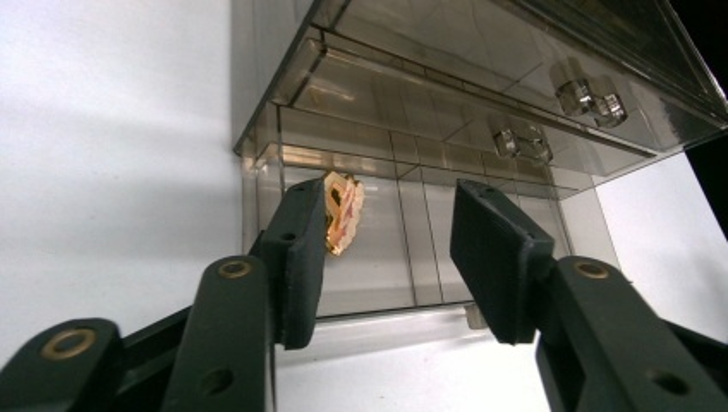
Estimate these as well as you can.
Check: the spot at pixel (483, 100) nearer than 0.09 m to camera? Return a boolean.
false

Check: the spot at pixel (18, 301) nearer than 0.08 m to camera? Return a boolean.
false

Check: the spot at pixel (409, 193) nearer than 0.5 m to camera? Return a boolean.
true

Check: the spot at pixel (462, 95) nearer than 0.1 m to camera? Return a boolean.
false

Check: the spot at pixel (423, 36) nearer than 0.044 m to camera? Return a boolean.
false

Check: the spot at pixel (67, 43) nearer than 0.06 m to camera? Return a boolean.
false

